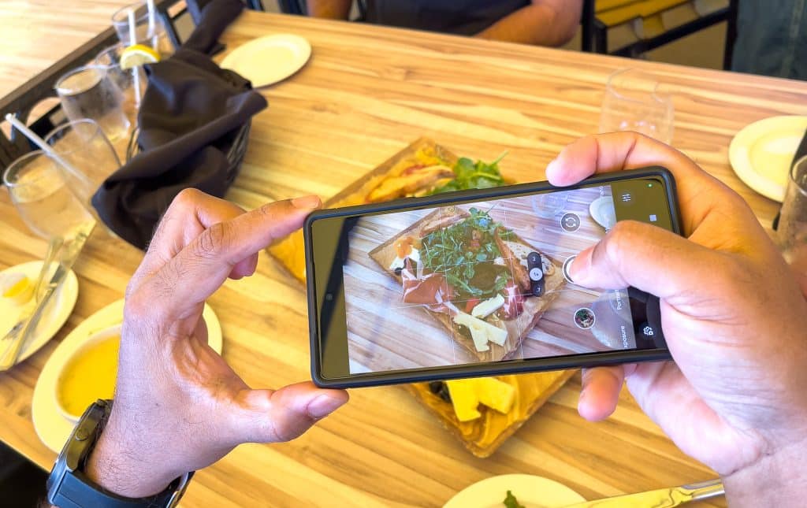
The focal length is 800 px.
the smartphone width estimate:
9 cm.
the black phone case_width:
9 cm.
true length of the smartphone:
19 cm.
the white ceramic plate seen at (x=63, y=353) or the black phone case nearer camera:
The black phone case.
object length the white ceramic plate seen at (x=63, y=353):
13 cm.
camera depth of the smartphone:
41 cm.
